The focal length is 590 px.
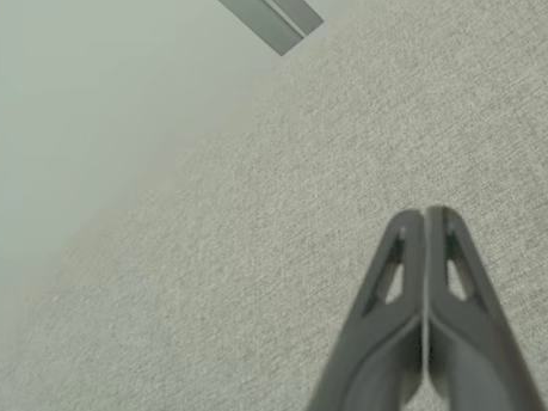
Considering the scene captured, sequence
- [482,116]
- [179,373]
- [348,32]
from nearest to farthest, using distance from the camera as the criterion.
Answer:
[482,116] < [179,373] < [348,32]

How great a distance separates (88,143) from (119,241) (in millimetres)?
487

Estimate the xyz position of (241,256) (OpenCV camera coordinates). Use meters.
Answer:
(-0.015, 0.025, 0.305)

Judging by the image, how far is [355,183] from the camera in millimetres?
266

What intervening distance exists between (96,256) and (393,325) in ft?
1.382

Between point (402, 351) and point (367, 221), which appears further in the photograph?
point (367, 221)

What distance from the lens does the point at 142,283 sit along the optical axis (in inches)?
14.83

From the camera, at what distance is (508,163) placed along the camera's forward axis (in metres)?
0.203

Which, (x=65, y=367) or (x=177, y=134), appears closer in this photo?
(x=65, y=367)

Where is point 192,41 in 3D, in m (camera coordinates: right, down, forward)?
(-0.102, -0.210, 0.781)

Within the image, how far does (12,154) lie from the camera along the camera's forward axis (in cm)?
92.3

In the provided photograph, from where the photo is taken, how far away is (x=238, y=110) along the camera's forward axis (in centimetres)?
44.3

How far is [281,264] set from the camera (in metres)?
0.277

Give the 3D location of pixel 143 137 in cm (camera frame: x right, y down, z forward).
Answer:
(-18.1, -9.7, 89.3)

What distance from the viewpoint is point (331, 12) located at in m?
0.738

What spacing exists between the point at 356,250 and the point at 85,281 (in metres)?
0.273

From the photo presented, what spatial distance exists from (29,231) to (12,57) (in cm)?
31.7

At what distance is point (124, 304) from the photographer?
379 millimetres

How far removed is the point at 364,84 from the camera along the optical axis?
0.311m

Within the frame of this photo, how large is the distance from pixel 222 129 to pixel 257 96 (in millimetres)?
35

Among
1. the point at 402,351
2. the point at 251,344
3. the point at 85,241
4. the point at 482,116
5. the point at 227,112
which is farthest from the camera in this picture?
the point at 85,241

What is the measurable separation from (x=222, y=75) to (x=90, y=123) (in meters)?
0.202

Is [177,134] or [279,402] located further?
[177,134]
